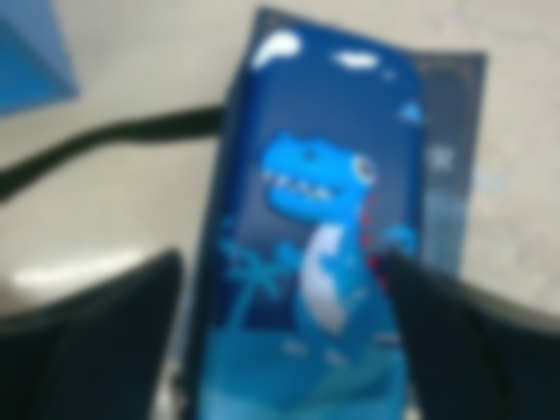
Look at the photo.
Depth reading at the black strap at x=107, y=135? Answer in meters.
Its depth is about 0.266 m.
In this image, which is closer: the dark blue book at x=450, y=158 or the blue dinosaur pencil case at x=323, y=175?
The blue dinosaur pencil case sits closer.
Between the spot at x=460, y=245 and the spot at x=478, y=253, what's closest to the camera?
The spot at x=460, y=245 is nearer.
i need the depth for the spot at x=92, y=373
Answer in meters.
That's 0.079 m.
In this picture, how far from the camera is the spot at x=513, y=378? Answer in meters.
The camera is 0.065 m from the spot at x=513, y=378.
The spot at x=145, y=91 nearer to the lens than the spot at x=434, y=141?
No
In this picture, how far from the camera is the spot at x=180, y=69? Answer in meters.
0.281 m.
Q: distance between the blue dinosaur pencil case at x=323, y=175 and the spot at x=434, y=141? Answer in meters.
I'd say 0.090 m.
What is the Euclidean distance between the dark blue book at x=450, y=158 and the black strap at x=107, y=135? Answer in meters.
That's roughly 0.246 m.
